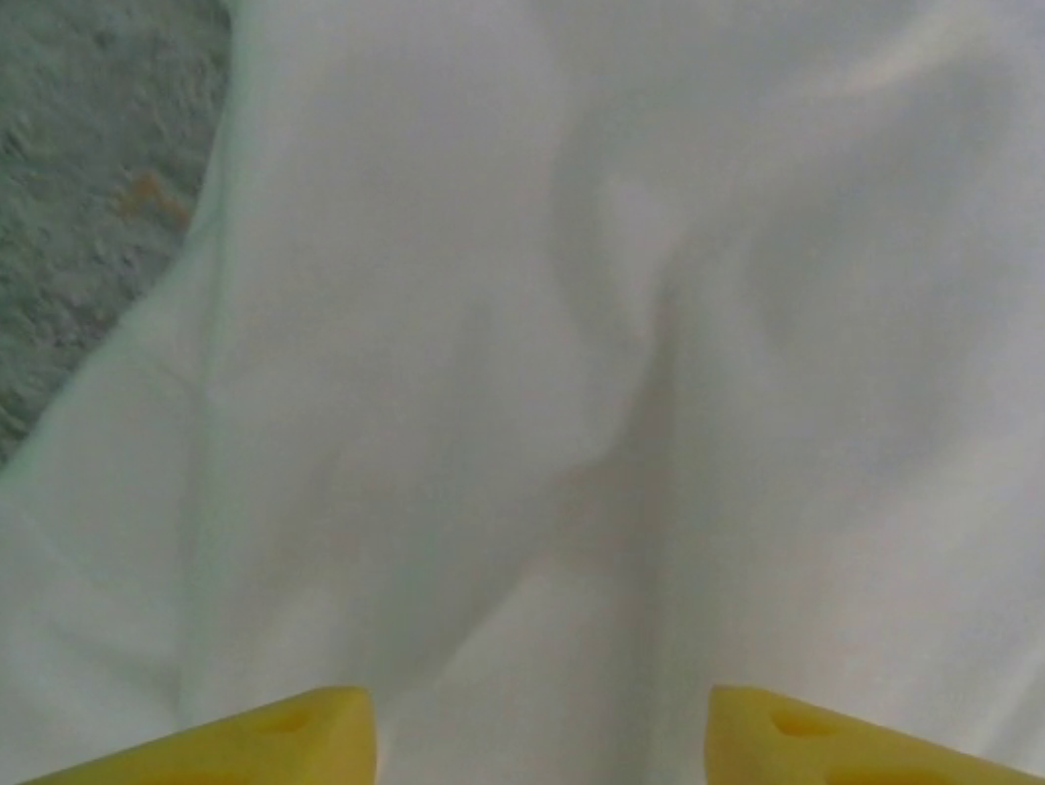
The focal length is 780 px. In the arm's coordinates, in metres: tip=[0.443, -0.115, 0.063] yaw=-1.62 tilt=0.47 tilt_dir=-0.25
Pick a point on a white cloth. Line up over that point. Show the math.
White cloth: pixel (629, 338)
Going straight down, the gripper lands at: (514, 641)
Error right in the image ≈ 0.020 m
Error up in the image ≈ 0.053 m
Image right, in the arm's axes = (cos(yaw), sin(yaw)) = (cos(-1.62), sin(-1.62)) = (-0.049, -0.999)
Image up, in the arm's axes = (-sin(yaw), cos(yaw)) = (0.999, -0.049)
Move = error right * image right + error up * image up = 0.020 * (-0.049, -0.999) + 0.053 * (0.999, -0.049) = (0.052, -0.023) m
Target = tip + move = (0.443, -0.115) + (0.052, -0.023) = (0.495, -0.138) m
Distance to move = sqrt(0.052^2 + (-0.023)^2) = 0.057 m
Lined up to begin with (within 0.02 m)? 0.057 >= 0.02, so no
